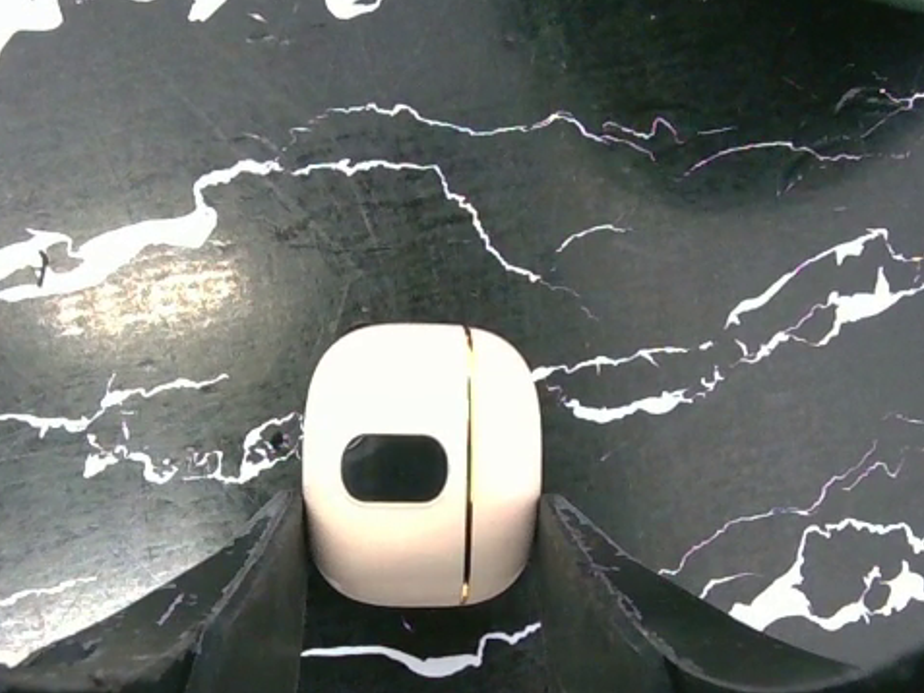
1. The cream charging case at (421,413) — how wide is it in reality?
4.4 centimeters
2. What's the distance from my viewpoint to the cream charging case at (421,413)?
13.6 centimeters
